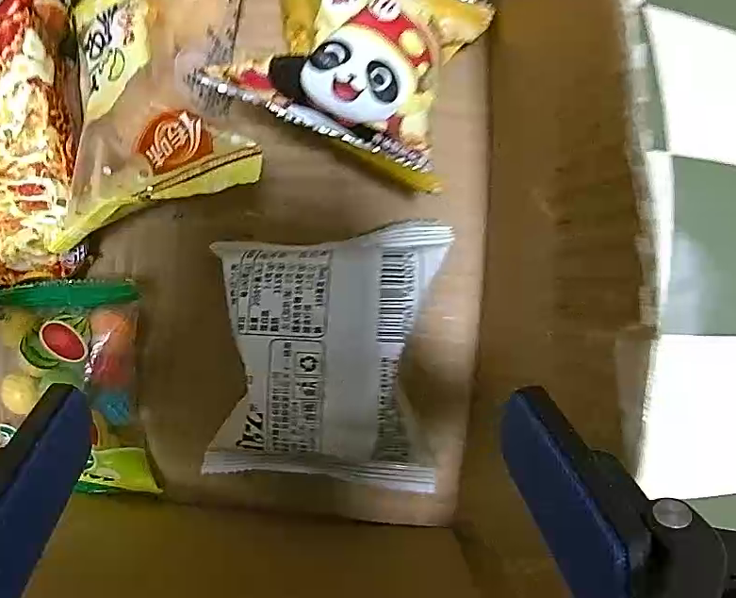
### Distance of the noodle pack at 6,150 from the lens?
18.3 centimetres

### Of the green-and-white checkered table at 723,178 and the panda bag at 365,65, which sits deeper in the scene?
The green-and-white checkered table

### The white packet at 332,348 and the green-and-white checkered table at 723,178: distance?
18.6 centimetres

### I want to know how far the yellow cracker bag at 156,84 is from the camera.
16.2 centimetres

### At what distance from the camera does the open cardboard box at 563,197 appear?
15.5 centimetres

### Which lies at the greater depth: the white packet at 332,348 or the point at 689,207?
The point at 689,207

